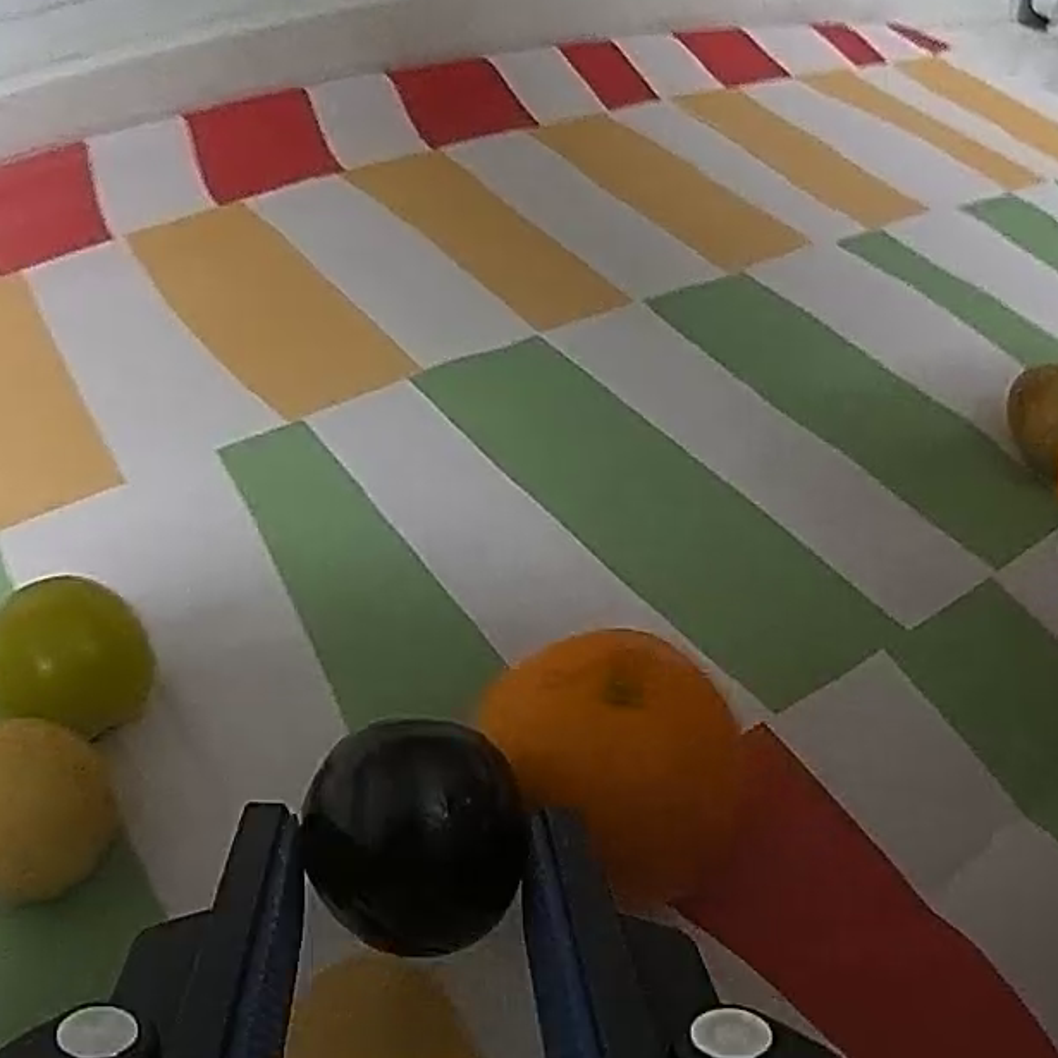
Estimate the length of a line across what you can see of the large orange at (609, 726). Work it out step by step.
Physical size ≈ 4.0 cm
Opposite edges: (538, 649), (730, 858)
Size in the image = sqrt((730 - 538)^2 + (858 - 649)^2) = 284 px
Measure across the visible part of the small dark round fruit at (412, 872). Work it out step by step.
Physical size ≈ 2.9 cm
Opposite edges: (412, 719), (412, 959)
Size in the image = 959 - 719 = 240 px
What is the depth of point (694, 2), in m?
0.386
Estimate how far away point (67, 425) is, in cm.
23.1
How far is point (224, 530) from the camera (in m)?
0.206
